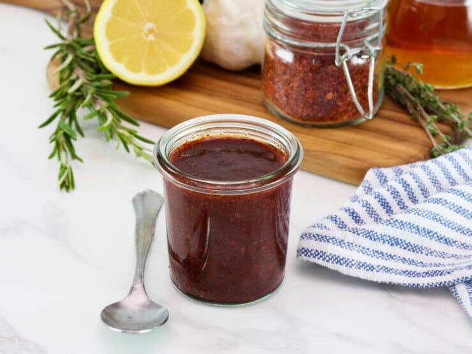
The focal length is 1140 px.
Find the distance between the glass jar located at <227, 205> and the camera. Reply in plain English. The glass jar located at <227, 205> has a depth from the camera of 550 mm.
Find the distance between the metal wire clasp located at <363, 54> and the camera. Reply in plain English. The metal wire clasp located at <363, 54> has a depth from the camera of 690 mm.
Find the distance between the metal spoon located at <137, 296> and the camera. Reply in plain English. The metal spoon located at <137, 296> has a depth from the camera of 571 mm.
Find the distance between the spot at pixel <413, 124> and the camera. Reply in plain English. The spot at pixel <413, 124> has a depth from the camera of 716 mm.
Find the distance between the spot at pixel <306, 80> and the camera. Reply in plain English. The spot at pixel <306, 80> has a depth from the camera of 693 mm.
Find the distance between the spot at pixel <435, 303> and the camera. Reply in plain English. The spot at pixel <435, 303> has a depth from the camera of 583 mm.
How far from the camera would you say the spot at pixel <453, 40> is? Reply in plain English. The spot at pixel <453, 40> sits 739 mm from the camera.
